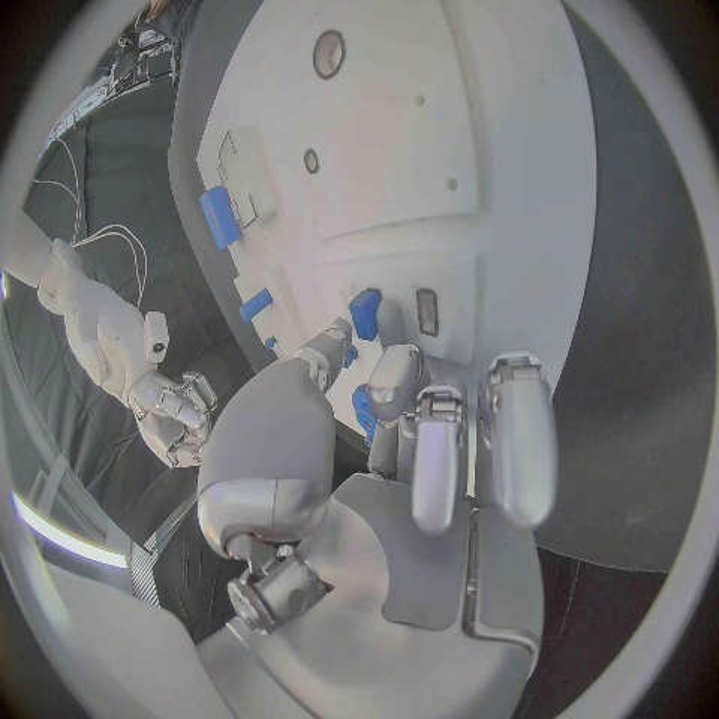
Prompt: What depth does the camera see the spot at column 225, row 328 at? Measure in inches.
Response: 38.8 in

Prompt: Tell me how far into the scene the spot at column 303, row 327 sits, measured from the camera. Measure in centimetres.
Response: 23.2 cm

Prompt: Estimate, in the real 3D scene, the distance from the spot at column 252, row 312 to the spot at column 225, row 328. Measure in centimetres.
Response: 101.8 cm

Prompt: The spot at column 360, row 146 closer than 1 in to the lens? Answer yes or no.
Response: no

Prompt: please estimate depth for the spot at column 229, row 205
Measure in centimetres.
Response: 18.6 cm

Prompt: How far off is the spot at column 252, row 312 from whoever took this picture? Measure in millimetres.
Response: 203 mm

